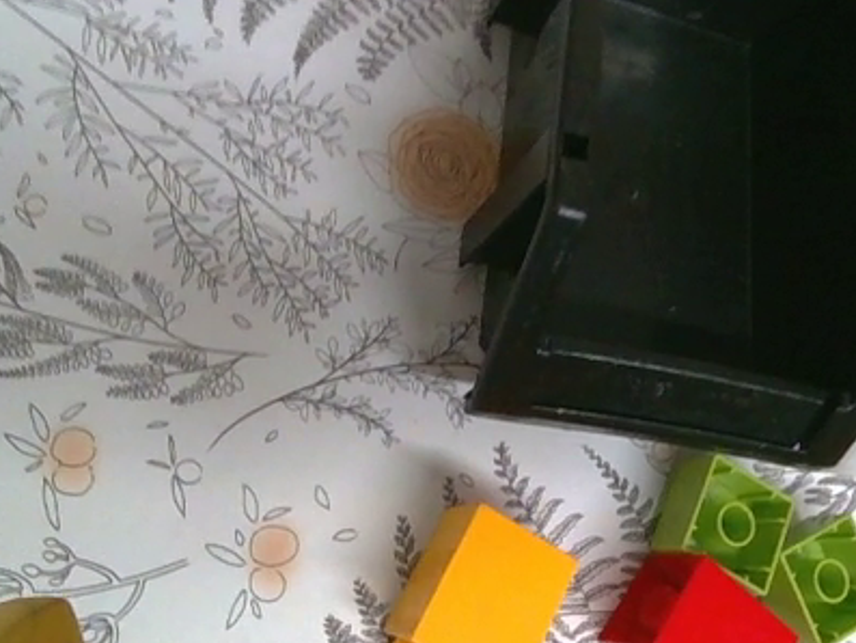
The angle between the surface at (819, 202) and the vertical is 0°.
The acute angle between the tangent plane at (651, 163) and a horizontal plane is 0°.
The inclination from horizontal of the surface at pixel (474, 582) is 1°.
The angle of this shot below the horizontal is 68°.
